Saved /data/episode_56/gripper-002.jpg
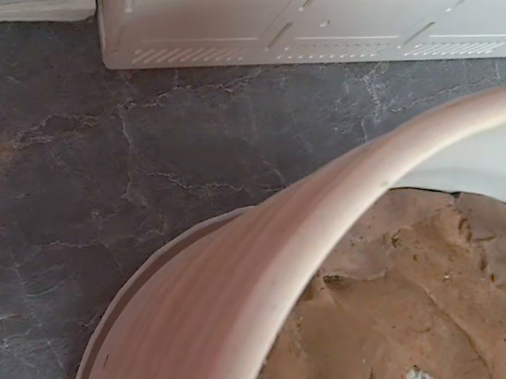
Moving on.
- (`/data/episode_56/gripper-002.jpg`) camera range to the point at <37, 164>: 0.241 m
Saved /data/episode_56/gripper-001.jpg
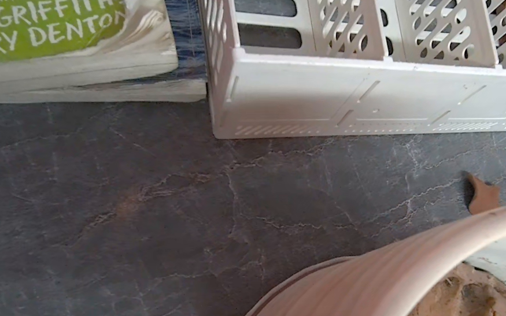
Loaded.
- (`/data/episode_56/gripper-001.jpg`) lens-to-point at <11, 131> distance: 0.251 m
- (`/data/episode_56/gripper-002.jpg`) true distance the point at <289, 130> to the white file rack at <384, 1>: 0.072 m
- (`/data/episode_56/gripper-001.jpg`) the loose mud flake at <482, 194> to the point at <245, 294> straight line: 0.213 m
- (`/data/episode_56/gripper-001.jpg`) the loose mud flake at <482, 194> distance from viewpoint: 0.300 m
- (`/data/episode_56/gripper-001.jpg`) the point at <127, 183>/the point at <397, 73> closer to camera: The point at <397, 73>
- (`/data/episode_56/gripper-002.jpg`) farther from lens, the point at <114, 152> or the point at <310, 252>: The point at <114, 152>
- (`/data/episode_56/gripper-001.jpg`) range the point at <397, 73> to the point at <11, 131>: 0.216 m
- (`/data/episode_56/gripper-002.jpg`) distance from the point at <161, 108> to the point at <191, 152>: 0.026 m
